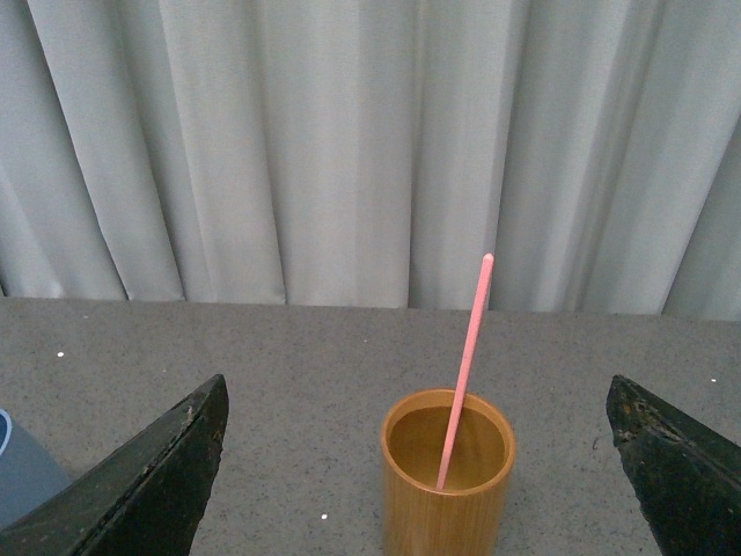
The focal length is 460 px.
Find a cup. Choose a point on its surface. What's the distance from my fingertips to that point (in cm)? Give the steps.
Where the fingertips would meet: at (407, 387), depth: about 10.0 cm
Cup: at (454, 520), depth: about 26.4 cm
Forward = object depth - fingertip depth = 26.4 - 10.0 = 16.4 cm
Right of the fingertips: about 4.0 cm
Down from the fingertips: about 11.4 cm
Distance = sqrt(forward^2 + right^2 + down^2) = sqrt(16.4^2 + 4.0^2 + 11.4^2) = 20.4 cm
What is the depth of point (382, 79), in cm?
48.8
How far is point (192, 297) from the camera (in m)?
0.659
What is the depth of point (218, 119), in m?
0.506
